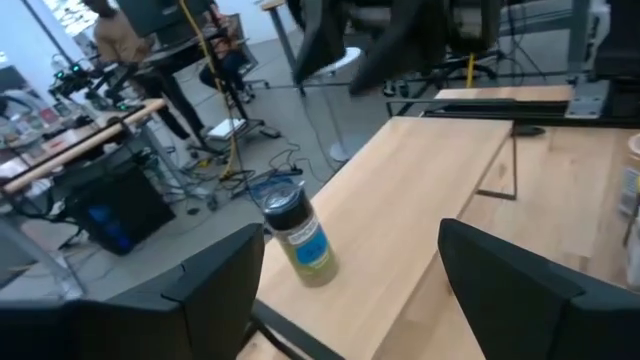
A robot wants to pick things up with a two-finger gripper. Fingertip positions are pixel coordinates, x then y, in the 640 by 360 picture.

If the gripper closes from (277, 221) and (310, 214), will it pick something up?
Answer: No

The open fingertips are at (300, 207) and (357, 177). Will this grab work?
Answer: No

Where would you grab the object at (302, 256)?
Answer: [[260, 236], [323, 204]]

